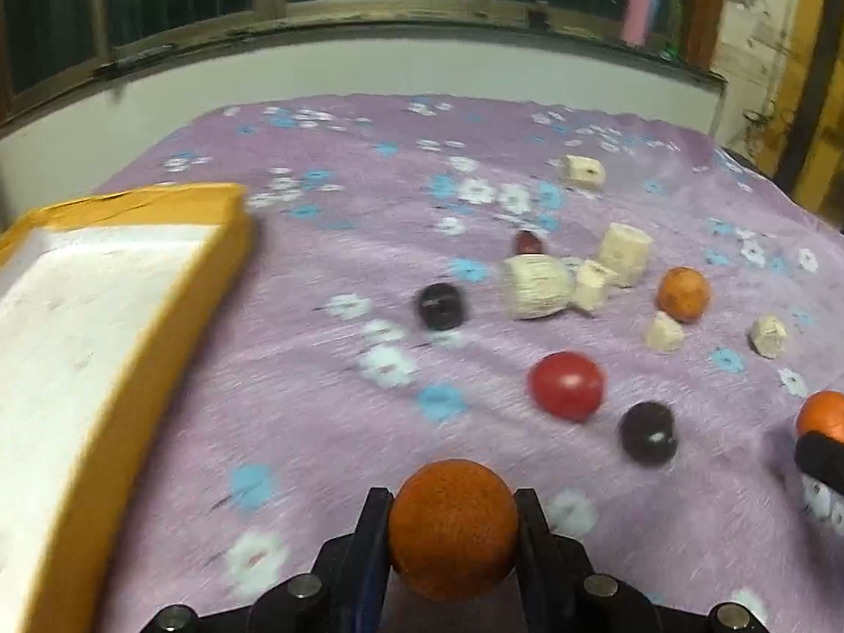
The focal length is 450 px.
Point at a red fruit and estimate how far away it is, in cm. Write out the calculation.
Position in the image: (568, 383)
Endpoints: (532, 367), (601, 401)
Span in pixels = sqrt((601 - 532)^2 + (401 - 367)^2) = 77 px
Physical span ≈ 3.1 cm
Depth = focal length * physical span / span in pixels = 450 * 3.1 / 77 = 18.1 cm
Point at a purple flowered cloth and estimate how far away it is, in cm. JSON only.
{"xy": [317, 393], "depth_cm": 18.6}
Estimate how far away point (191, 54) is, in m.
0.859
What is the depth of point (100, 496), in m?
0.119
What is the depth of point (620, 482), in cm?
16.6
